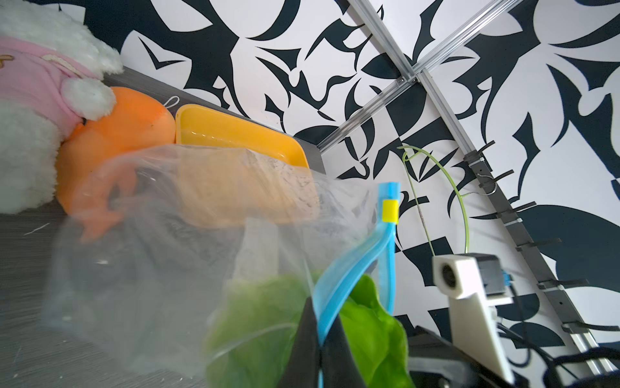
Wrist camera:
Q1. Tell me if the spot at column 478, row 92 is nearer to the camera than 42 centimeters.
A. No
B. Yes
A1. A

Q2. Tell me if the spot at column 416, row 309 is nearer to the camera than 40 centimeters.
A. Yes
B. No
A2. B

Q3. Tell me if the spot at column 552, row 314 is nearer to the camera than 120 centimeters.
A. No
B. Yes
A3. B

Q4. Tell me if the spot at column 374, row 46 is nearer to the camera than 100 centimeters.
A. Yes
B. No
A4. A

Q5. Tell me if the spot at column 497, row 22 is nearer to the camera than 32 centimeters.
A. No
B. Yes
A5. A

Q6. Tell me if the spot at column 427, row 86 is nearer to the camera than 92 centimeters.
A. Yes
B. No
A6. A

